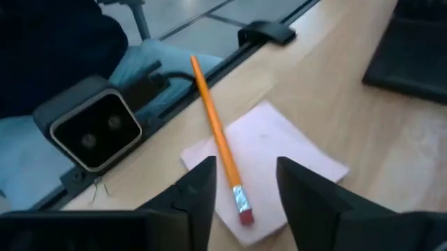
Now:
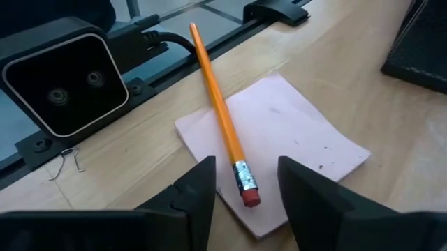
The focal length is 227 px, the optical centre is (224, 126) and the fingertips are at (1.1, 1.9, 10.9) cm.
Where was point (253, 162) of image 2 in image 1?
[248, 186]
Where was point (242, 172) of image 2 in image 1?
[238, 196]
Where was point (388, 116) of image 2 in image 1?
[367, 126]
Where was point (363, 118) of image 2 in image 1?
[343, 132]
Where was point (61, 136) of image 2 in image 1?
[93, 169]
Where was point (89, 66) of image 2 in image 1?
[108, 114]
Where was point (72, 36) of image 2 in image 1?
[96, 93]
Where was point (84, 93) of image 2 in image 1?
[107, 133]
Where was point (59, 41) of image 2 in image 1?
[86, 98]
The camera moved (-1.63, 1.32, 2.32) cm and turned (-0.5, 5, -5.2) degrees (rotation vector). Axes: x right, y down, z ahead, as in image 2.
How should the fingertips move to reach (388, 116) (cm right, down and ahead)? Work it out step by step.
In image 1: (367, 126)
Lens distortion: small
Corrected for the turn = (367, 126) rotated by (0.5, -5, 5.2) degrees = (340, 136)
Disparity in x = 340 − 388 = -48 px
Pixels from centre = 340 − 224 = 116 px
Depth = (focal length × move right − pixels from centre × move ahead) / disparity = (227 × (-1.63) − 116 × 2.32) / (-48) = (-370.01 − 269.12) / (-48) = -639.13 / (-48) = 13.3 cm
Right of the camera = (x − centre x) × depth / focal length = (388 − 224) × 13.3 / 227 = 9.6 cm
Down from the camera = (y − centre y) × depth / focal length = (116 − 126) × 13.3 / 227 = -0.6 cm
From the fingertips = (right, down, depth) − fingertips = (9.6, -0.6, 13.3) − (1.1, 1.9, 10.9) = (8.5, -2.5, 2.4) cm
Between the fingers? no
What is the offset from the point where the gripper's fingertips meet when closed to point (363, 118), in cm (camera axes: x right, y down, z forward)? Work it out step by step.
In image 1: (343, 132)
Lens distortion: small
Corrected for the turn = (343, 132) rotated by (0.5, -5, 5.2) degrees = (318, 139)
Disparity in x = 318 − 363 = -45 px
Pixels from centre = 318 − 224 = 94 px
Depth = (focal length × move right − pixels from centre × move ahead) / disparity = (227 × (-1.63) − 94 × 2.32) / (-45) = (-370.01 − 218.08) / (-45) = -588.09 / (-45) = 13.1 cm
Right of the camera = (x − centre x) × depth / focal length = (363 − 224) × 13.1 / 227 = 8.0 cm
Down from the camera = (y − centre y) × depth / focal length = (118 − 126) × 13.1 / 227 = -0.5 cm
From the fingertips = (right, down, depth) − fingertips = (8.0, -0.5, 13.1) − (1.1, 1.9, 10.9) = (6.9, -2.4, 2.2) cm
Between the fingers? no
